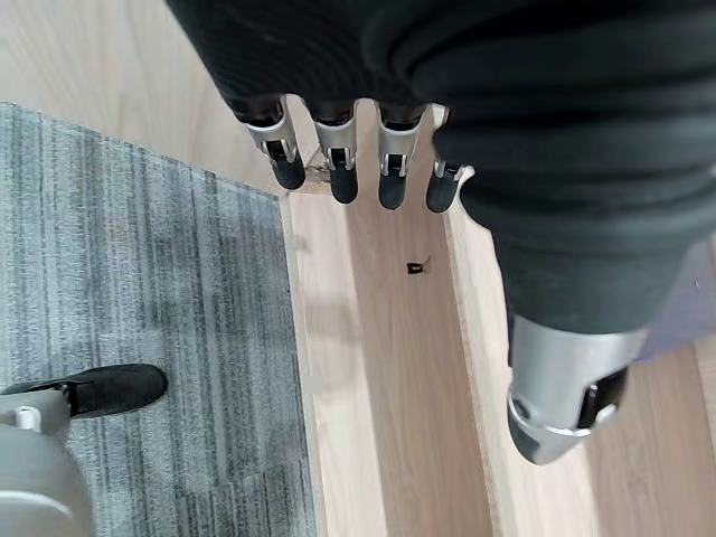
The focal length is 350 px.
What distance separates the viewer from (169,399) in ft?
1.728

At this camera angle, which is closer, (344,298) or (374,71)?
(374,71)

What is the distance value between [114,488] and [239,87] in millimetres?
600

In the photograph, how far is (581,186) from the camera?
51 millimetres

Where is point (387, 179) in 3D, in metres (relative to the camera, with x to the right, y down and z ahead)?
(0.010, -0.054, 0.175)

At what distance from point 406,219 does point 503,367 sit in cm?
48.7

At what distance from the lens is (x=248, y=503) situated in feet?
1.839

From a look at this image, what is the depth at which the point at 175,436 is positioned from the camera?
1.721 feet

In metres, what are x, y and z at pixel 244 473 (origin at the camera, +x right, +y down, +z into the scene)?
(-0.196, 0.296, 0.564)

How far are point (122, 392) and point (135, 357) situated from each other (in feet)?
0.181

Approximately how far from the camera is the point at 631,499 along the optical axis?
12.38 inches

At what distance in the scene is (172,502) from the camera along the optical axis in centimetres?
51.1

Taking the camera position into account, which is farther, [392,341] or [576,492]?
[392,341]

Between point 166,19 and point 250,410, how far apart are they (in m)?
0.516

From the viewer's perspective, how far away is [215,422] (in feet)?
1.816

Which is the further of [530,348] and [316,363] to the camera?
[316,363]

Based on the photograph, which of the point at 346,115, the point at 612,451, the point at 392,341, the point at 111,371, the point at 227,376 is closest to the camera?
the point at 346,115

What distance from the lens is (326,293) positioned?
61.1cm

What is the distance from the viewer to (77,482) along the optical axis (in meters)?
0.225

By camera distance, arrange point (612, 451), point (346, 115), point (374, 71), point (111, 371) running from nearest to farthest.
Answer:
point (374, 71), point (346, 115), point (612, 451), point (111, 371)

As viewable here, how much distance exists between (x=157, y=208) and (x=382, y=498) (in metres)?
0.599

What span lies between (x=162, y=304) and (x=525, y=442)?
572mm

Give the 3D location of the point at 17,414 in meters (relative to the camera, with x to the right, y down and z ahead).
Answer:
(-0.284, 0.102, 0.283)
